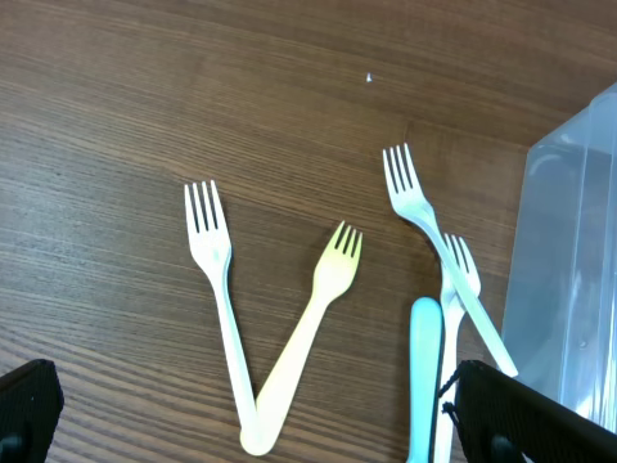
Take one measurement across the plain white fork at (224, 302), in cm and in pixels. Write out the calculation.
True size ≈ 16.2 cm
Edges: (195, 184), (257, 431)
Apparent size = √((257 − 195)² + (431 − 184)²) = 255 px
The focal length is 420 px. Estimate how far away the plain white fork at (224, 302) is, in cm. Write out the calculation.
Distance = focal length × true size / apparent size = 420 × 16.2 / 255 = 26.7 cm
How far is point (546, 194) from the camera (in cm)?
29.0
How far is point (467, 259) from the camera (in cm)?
29.0
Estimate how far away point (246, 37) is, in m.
0.32
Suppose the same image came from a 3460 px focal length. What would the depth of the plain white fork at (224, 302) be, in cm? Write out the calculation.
Distance = focal length × true size / apparent size = 3460 × 16.2 / 255 = 219.8 cm
